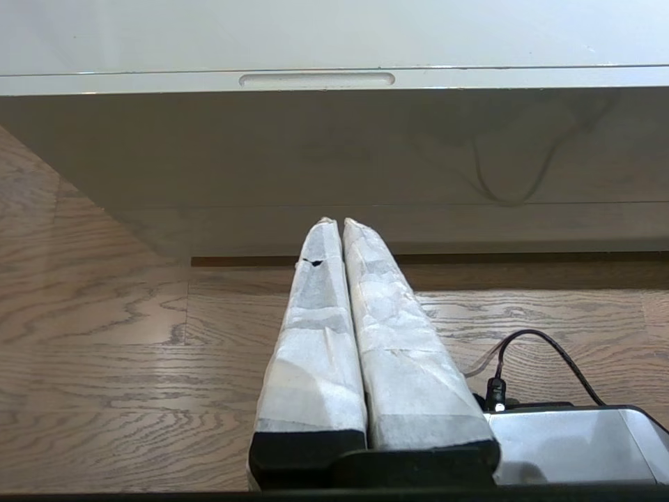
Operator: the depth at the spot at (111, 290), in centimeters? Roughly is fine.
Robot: 87 centimeters.
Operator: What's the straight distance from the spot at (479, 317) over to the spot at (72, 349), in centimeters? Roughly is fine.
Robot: 80 centimeters.
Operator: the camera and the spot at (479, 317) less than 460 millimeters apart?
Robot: No.
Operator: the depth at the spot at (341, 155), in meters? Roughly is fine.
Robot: 0.45 meters.
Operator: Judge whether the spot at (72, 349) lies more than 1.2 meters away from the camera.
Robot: No.
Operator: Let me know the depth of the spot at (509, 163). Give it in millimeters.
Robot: 480 millimeters.
